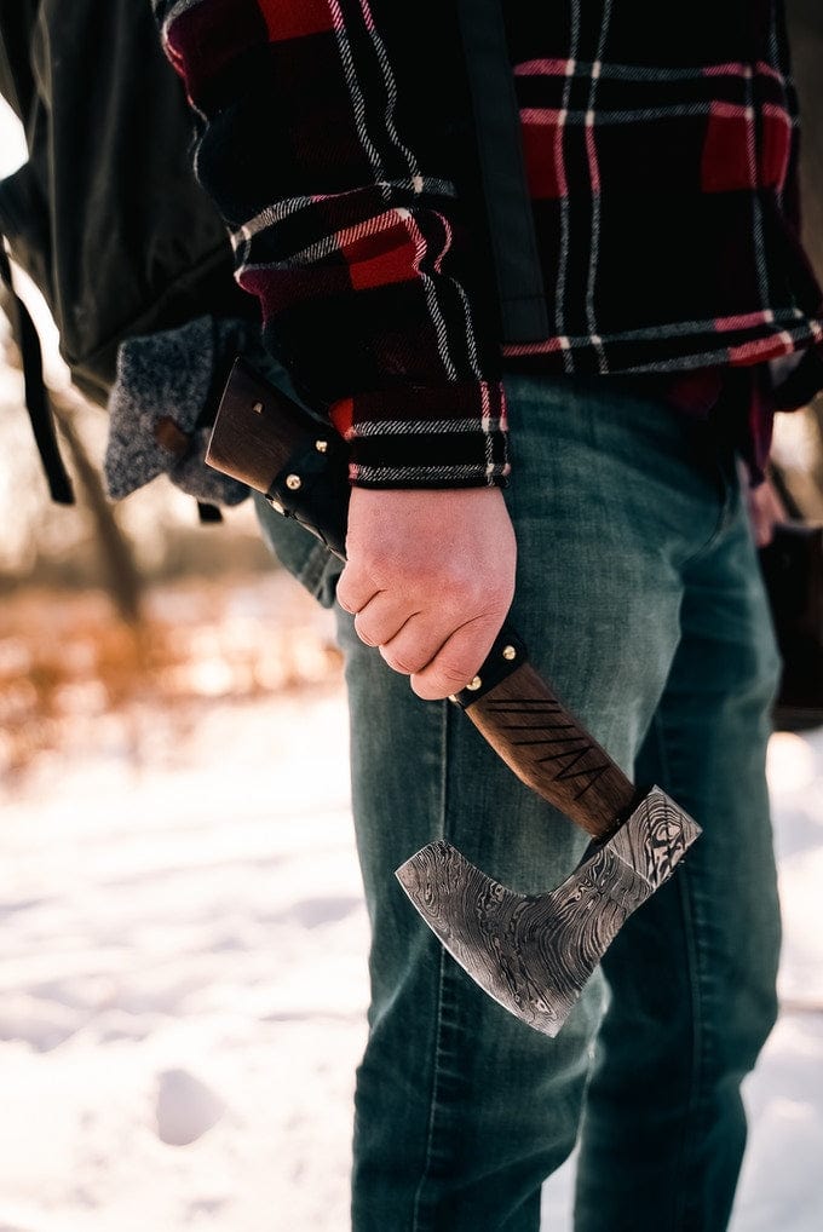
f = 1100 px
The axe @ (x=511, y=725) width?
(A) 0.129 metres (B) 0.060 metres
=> (A)
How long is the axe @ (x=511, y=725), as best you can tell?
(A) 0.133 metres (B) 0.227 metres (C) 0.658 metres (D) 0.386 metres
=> (D)
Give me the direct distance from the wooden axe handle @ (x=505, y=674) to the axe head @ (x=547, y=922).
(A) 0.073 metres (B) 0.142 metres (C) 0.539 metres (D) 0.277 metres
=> (B)
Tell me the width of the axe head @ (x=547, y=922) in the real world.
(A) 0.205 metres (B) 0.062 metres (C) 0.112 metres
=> (C)
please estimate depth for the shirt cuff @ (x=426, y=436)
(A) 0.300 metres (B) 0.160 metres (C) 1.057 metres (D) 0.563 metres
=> (D)
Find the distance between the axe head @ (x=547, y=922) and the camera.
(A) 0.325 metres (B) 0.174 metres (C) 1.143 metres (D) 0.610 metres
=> (D)
